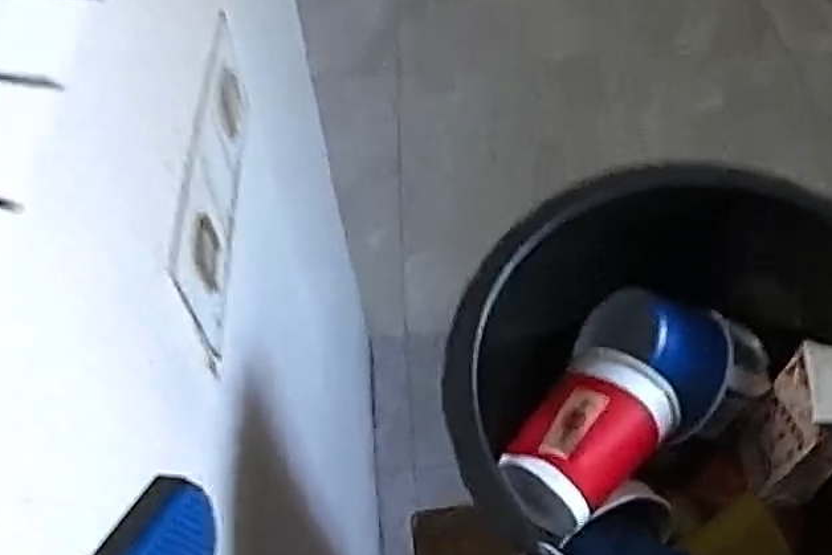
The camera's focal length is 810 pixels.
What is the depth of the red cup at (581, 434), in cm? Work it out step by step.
Physical span ≈ 5.9 cm
Edge pixels: (543, 401), (630, 477)
Apparent span = √((630 - 543)² + (477 - 401)²) = 116 px
Depth = focal length · physical span / apparent span = 810 · 5.9 / 116 = 41.2 cm
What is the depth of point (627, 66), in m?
1.486
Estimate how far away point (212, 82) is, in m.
0.393
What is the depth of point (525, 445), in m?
0.397
